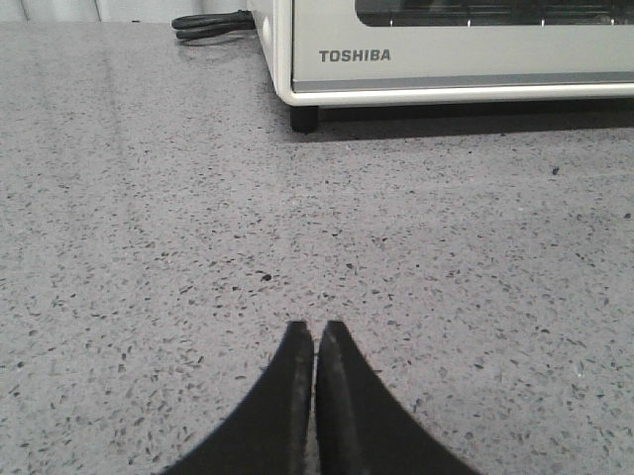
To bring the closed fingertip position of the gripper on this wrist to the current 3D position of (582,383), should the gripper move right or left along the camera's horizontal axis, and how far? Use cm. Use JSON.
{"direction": "right", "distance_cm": 8.6}

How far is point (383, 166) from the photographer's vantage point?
264 millimetres

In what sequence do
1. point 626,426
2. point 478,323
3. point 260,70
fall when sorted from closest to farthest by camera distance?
point 626,426 < point 478,323 < point 260,70

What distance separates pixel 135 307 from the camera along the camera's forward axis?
18.7 centimetres

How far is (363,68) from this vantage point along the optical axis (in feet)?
0.890

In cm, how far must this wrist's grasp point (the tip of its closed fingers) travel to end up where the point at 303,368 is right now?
2.8

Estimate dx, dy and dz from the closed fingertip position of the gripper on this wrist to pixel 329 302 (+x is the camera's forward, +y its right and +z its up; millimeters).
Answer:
(73, 5, 0)

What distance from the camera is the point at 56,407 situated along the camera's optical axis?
0.495 feet

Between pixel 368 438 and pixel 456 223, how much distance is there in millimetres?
170

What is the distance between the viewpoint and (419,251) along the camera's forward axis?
0.685 ft

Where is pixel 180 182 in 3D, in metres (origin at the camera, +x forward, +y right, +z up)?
(0.260, -0.073, 0.019)

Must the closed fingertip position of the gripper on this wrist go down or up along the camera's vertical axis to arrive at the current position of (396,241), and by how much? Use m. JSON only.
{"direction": "up", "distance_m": 0.022}

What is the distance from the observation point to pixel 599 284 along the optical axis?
0.194 meters

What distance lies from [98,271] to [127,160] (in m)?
0.094

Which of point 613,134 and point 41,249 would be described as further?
point 613,134

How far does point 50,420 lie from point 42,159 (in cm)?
17.3

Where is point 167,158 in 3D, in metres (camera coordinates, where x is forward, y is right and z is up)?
(0.281, -0.086, 0.034)

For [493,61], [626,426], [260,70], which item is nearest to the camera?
[626,426]

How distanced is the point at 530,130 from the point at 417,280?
15.9cm

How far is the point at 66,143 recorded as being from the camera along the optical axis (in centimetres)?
29.4

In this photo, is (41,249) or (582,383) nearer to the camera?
(582,383)

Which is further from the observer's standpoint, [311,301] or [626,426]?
[311,301]

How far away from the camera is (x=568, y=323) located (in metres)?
0.178

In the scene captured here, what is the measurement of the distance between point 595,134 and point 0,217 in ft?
1.065

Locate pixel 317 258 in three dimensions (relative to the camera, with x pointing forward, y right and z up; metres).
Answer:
(0.209, 0.000, -0.018)

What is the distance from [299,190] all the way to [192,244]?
63 millimetres

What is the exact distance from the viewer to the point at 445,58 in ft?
0.911
